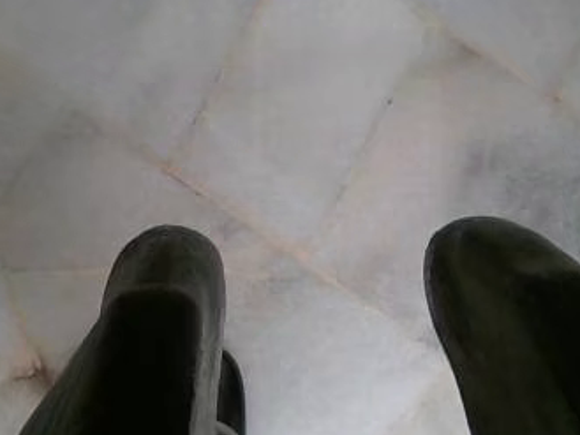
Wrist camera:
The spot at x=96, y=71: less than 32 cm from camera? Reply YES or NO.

NO

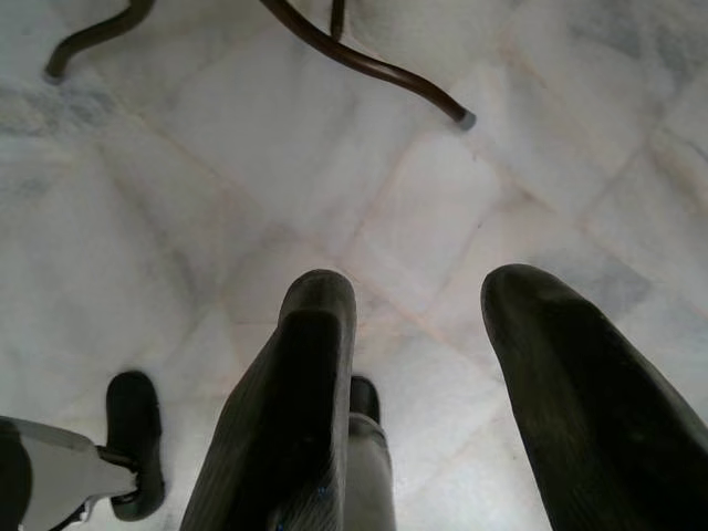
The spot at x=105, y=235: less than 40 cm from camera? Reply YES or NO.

NO

